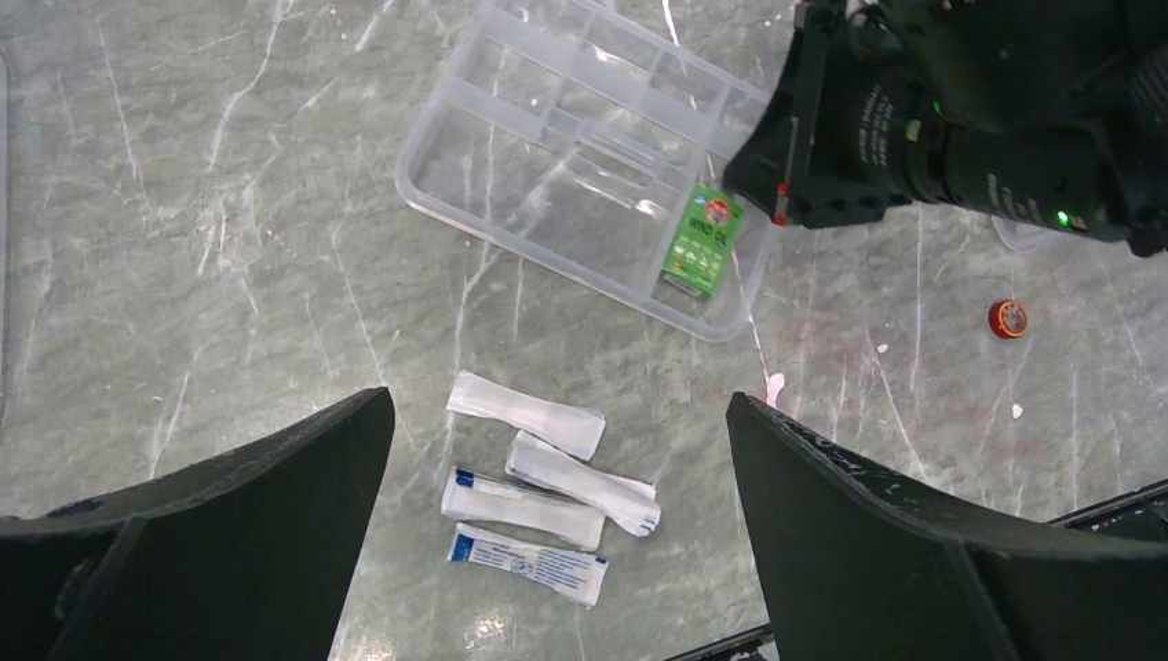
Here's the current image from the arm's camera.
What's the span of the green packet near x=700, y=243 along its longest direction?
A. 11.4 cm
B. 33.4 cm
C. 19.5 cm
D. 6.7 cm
D
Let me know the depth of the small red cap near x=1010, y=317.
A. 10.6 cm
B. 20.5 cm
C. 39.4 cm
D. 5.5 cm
C
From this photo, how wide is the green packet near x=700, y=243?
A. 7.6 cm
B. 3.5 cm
B
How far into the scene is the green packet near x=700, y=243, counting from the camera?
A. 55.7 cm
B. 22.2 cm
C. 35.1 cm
C
